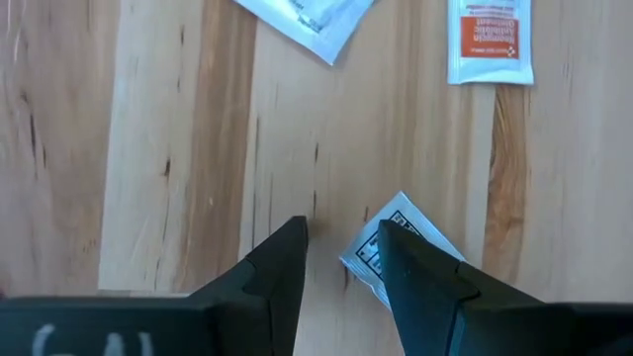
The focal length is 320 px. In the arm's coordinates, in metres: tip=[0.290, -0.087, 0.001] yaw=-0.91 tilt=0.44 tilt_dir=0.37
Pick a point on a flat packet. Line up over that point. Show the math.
Flat packet: pixel (368, 249)
Where the gripper would land: (344, 234)
Error right in the picture ≈ 0.009 m
Error up in the picture ≈ -0.006 m
Picture right, in the arm's axes = (cos(yaw), sin(yaw)) = (cos(-0.91), sin(-0.91)) = (0.614, -0.790)
Picture up, in the arm's axes = (-sin(yaw), cos(yaw)) = (0.790, 0.614)
Move = error right × picture right + error up × picture up = 0.009 × (0.614, -0.790) + (-0.006) × (0.790, 0.614) = (0.001, -0.011) m
Goal = tip + move = (0.290, -0.087) + (0.001, -0.011) = (0.291, -0.098) m
Length of the move = √(0.001² + (-0.011)²) = 0.011 m
Lined up already (within 0.02 m)? 0.011 < 0.02, so yes
